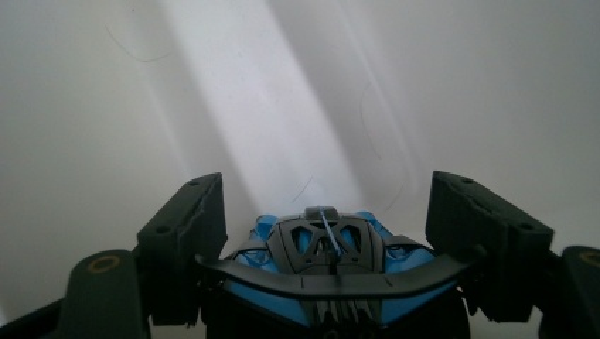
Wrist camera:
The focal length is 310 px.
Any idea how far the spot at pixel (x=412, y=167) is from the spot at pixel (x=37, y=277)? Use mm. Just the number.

259

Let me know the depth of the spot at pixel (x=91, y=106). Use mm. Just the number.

203

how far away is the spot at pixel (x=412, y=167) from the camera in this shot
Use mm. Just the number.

232

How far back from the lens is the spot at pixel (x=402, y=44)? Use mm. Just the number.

239

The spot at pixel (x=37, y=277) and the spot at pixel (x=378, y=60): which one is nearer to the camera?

spot at pixel (x=37, y=277)

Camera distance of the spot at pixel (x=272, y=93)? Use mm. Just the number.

221

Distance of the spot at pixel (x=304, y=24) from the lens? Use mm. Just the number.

229

